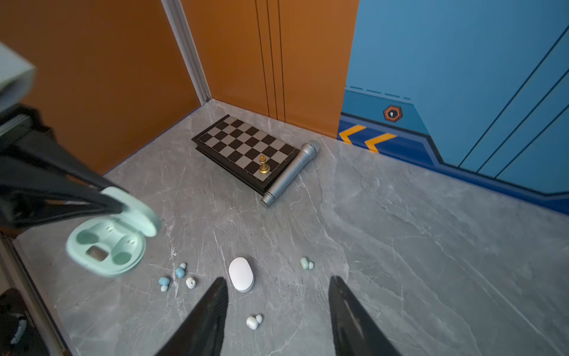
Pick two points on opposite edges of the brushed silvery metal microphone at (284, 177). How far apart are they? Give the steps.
Actual size ≈ 22.6 cm
Edge pixels: (262, 202), (317, 142)
Size in pixels = √((317 - 262)² + (202 - 142)²) = 81 px
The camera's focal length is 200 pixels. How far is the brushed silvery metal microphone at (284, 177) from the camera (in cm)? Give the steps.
Depth = focal length · actual size / size in pixels = 200 · 22.6 / 81 = 55.8 cm
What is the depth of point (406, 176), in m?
0.526
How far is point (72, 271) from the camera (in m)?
0.440
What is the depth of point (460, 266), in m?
0.384
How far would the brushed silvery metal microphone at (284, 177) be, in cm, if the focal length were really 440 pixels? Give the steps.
Depth = focal length · actual size / size in pixels = 440 · 22.6 / 81 = 122.8 cm
